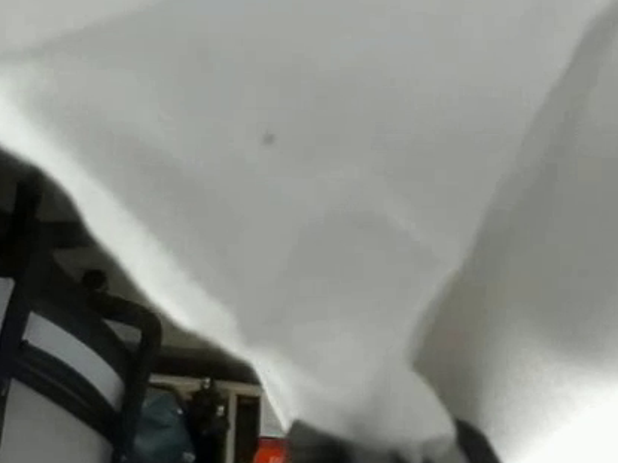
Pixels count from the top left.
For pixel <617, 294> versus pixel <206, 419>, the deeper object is pixel <206, 419>.
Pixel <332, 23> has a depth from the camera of 0.187 m.
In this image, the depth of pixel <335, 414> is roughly 0.167 m.
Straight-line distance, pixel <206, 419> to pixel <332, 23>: 2.762 m.
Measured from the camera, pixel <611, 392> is 0.182 m away.
